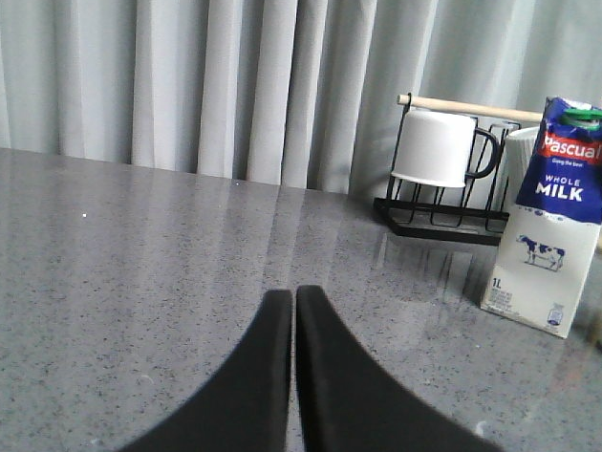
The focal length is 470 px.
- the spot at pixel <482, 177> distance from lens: 610 mm
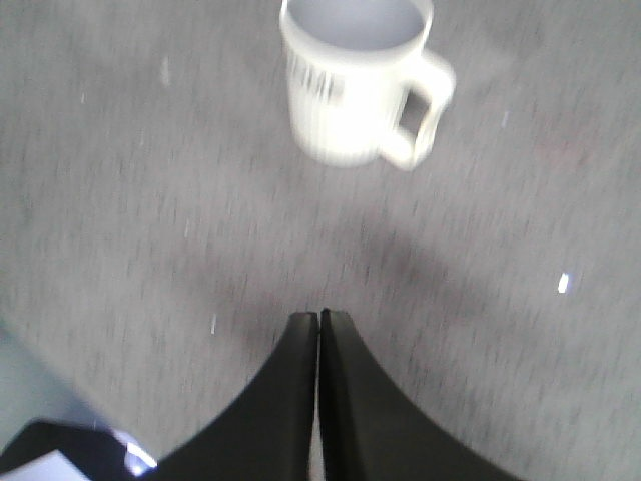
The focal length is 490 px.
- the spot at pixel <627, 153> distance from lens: 355 mm
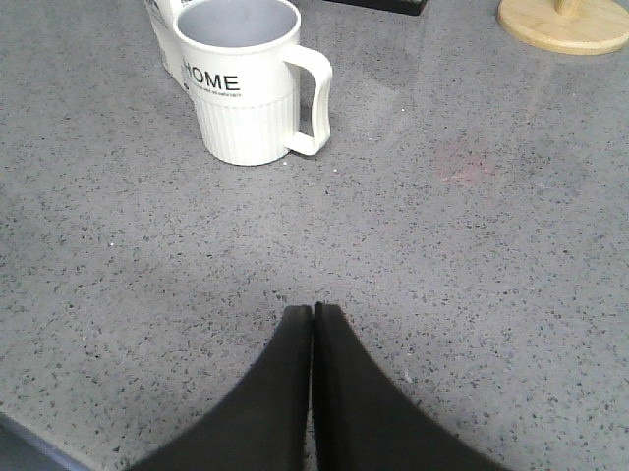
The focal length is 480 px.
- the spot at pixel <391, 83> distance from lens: 439 mm
